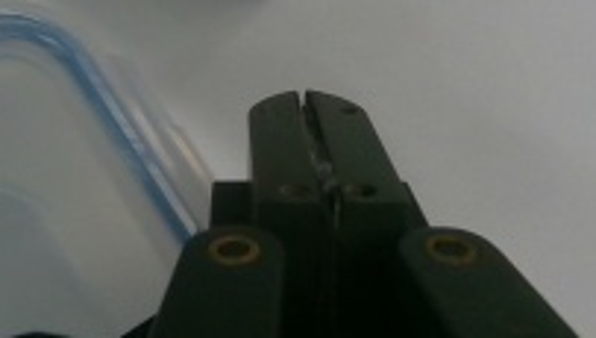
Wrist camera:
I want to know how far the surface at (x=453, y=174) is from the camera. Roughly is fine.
~181 millimetres.

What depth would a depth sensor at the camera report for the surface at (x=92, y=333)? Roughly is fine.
~164 millimetres.

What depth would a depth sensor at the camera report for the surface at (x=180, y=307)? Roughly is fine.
~64 millimetres.

